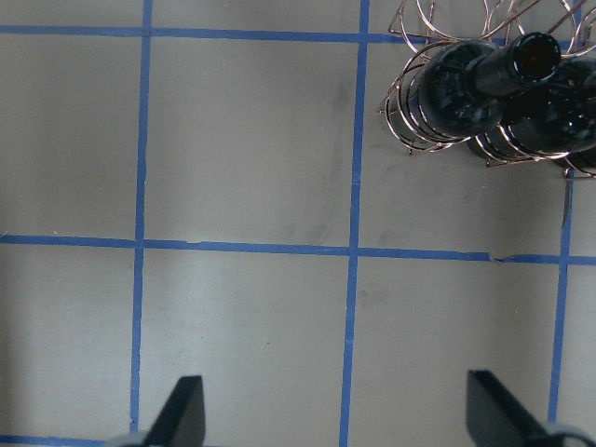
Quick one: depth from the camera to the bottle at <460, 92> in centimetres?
30.2 cm

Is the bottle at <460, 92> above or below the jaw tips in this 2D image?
above

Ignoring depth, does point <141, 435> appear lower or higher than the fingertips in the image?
lower

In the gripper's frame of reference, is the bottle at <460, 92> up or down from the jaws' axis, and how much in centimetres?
13.7 cm up

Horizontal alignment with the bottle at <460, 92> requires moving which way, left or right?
right

